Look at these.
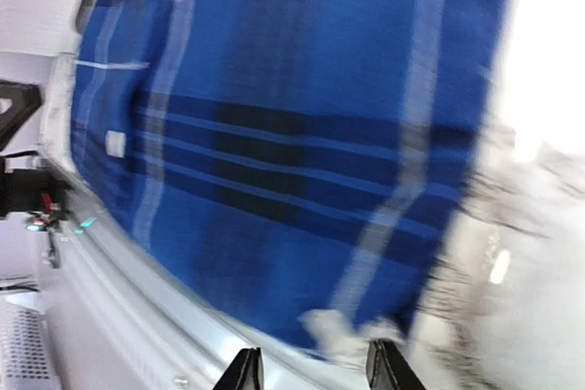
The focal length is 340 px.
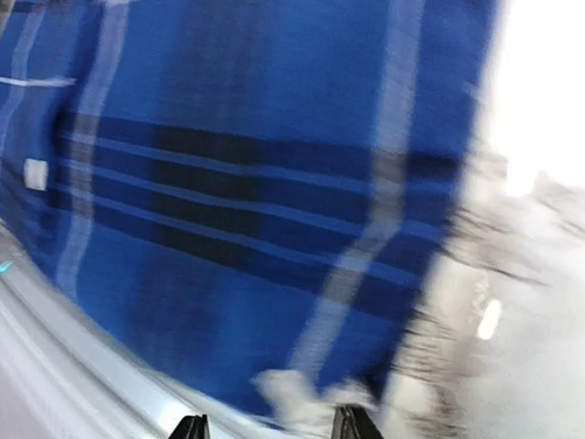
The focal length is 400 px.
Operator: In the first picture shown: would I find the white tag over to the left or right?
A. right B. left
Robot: B
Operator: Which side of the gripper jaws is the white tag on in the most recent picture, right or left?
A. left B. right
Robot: A
